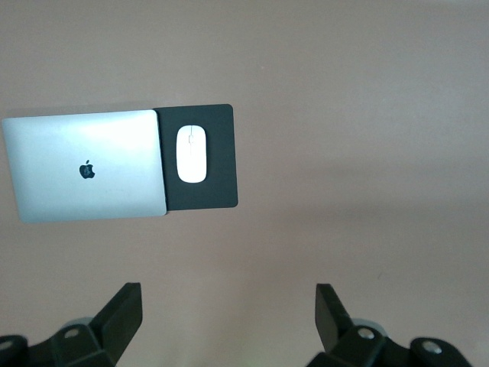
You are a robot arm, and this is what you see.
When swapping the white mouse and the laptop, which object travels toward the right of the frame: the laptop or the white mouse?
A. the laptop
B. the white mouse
A
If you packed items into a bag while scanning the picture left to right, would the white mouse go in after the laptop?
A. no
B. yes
B
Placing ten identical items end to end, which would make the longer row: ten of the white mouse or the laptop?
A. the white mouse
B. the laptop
B
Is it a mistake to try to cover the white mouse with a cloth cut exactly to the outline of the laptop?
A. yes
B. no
B
